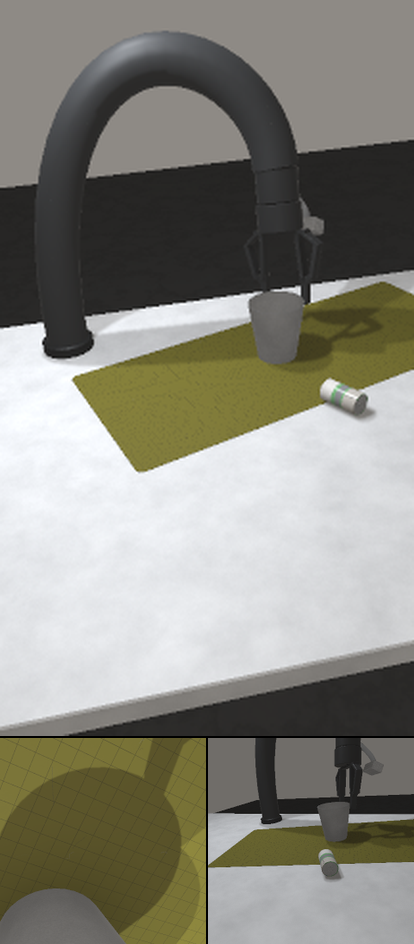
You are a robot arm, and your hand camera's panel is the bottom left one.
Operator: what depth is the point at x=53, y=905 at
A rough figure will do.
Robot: 7 inches
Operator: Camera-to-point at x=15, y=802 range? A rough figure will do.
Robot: 7 inches
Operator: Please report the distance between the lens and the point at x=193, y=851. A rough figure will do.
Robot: 8 inches
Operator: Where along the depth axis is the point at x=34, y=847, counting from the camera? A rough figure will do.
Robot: 7 inches
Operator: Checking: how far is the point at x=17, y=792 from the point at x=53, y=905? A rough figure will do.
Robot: 2 inches
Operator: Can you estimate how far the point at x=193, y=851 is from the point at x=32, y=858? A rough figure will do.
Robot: 4 inches
